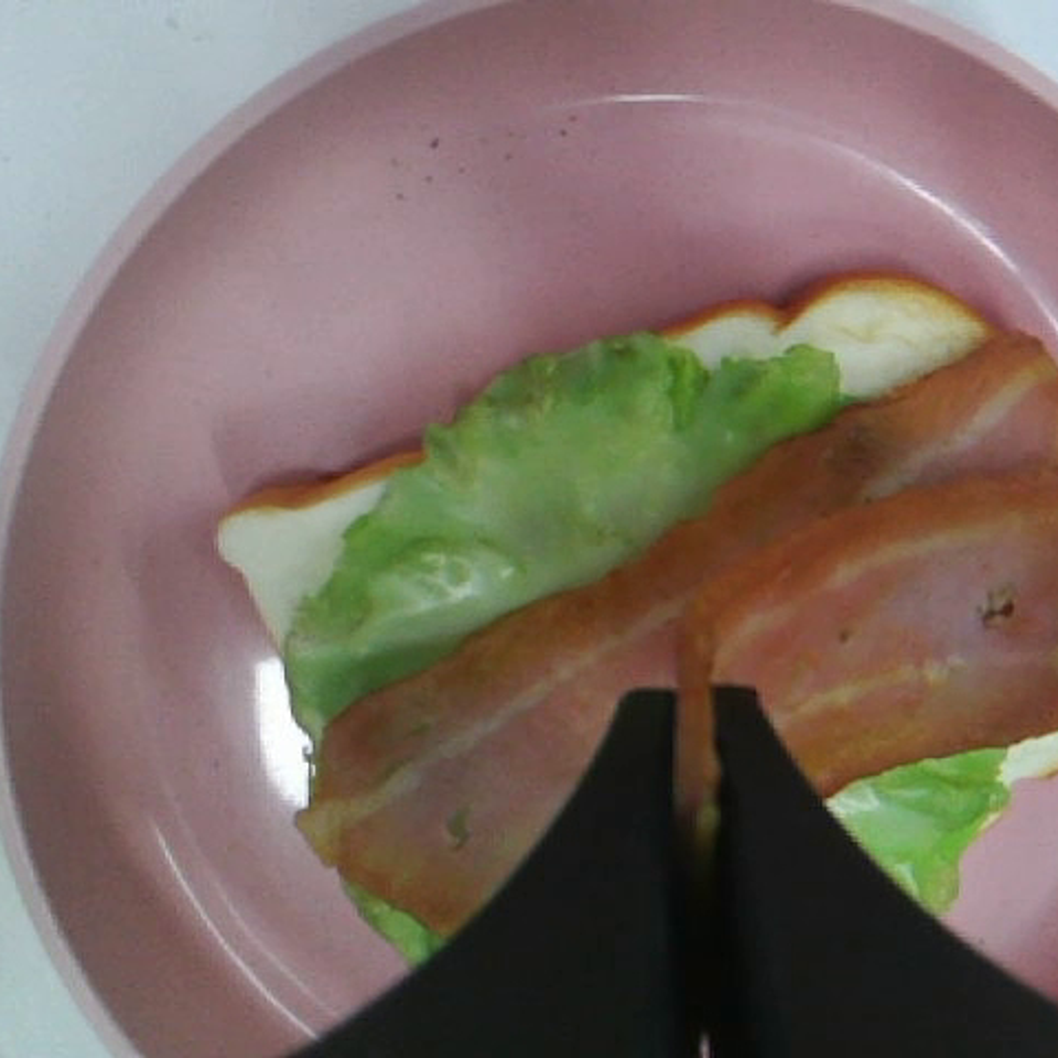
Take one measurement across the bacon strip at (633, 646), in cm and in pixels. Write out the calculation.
Physical span ≈ 13.4 cm
Endpoints: (337, 866), (1038, 346)
Apparent span = sqrt((1038 - 337)^2 + (866 - 346)^2) = 873 px
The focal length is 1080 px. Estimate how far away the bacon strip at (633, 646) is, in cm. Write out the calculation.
Distance from the camera = focal length * physical span / apparent span = 1080 * 13.4 / 873 = 16.6 cm
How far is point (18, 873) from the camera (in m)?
0.15
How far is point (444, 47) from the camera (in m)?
0.16
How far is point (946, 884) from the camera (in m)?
0.18
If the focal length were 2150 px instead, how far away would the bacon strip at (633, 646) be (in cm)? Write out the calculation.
Distance from the camera = focal length * physical span / apparent span = 2150 * 13.4 / 873 = 33.0 cm
